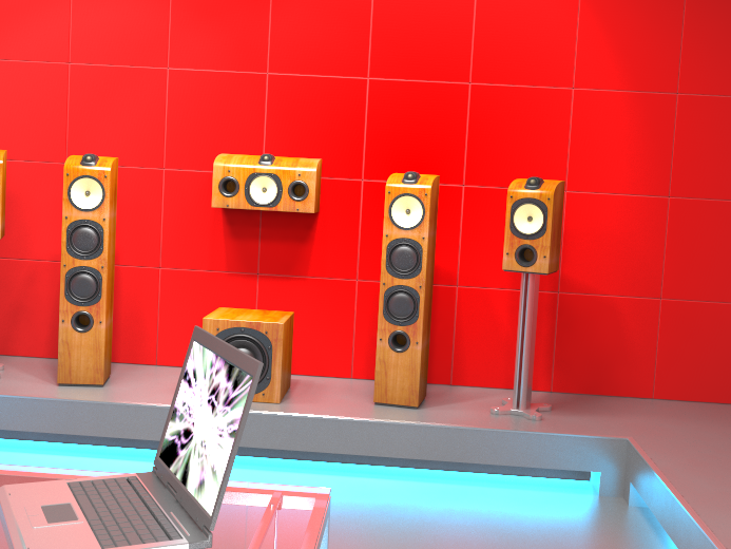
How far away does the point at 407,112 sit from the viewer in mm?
4583

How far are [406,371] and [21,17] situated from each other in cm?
260

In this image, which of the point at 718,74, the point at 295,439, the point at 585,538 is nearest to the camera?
the point at 585,538

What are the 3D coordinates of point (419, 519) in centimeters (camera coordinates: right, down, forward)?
(20, 92, 352)

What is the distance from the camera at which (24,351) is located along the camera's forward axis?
4.81 meters

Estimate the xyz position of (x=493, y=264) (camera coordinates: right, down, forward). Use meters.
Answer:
(0.63, -0.05, 4.63)

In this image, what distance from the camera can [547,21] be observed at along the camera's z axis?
4.50 m

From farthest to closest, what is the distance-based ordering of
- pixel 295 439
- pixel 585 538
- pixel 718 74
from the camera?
pixel 718 74 → pixel 295 439 → pixel 585 538

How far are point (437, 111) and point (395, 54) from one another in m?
0.35

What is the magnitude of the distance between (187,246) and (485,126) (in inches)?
63.2

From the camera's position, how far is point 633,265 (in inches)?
181

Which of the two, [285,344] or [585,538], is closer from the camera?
[585,538]

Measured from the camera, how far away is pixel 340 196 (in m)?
4.64

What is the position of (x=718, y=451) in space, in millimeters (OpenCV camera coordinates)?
(1416, 707, 3771)

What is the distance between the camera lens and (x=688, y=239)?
4.57 m

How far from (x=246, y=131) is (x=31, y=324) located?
1.49 m

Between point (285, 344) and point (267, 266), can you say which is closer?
point (285, 344)

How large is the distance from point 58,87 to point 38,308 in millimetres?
1128

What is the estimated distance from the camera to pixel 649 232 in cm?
457

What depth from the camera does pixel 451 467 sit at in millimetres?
4143

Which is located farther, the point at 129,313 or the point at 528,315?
the point at 129,313

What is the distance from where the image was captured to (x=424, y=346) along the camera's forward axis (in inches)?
166

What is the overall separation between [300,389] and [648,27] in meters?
2.40
